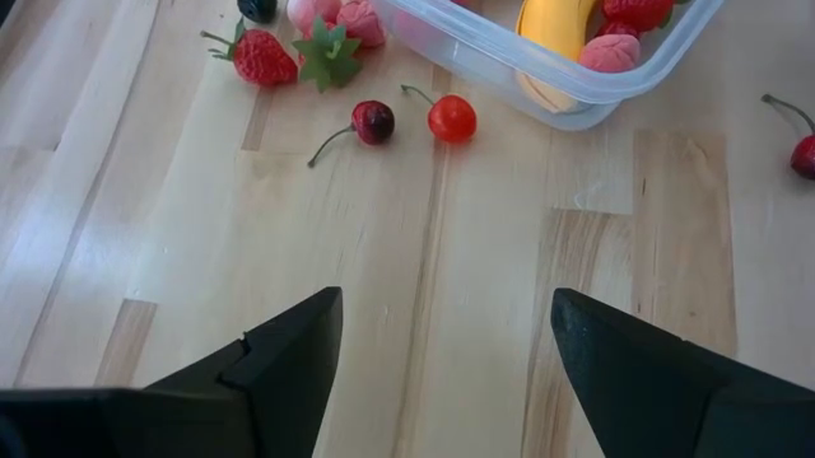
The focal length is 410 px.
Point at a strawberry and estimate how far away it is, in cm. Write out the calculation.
Pixel: (256, 52)
Opposite edges: (237, 71), (266, 32)
Span in the image = √((266 - 237)² + (71 - 32)²) = 49 px
Actual span ≈ 2.8 cm
Distance = focal length · actual span / span in the image = 410 · 2.8 / 49 = 23.4 cm
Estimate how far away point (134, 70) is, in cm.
27.8
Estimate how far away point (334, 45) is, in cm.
22.0
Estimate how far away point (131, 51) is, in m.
0.283
